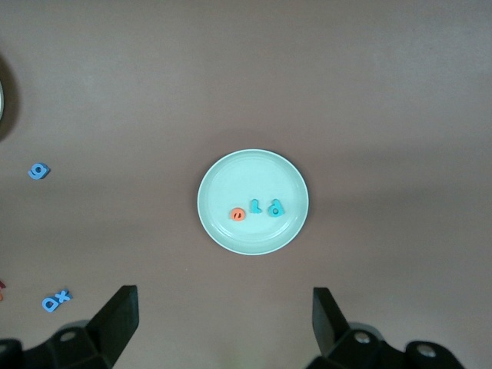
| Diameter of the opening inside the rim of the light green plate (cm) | 18.8 |
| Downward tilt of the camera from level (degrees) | 76 |
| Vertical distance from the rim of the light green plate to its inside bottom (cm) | 1.7 |
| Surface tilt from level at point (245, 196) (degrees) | 1 |
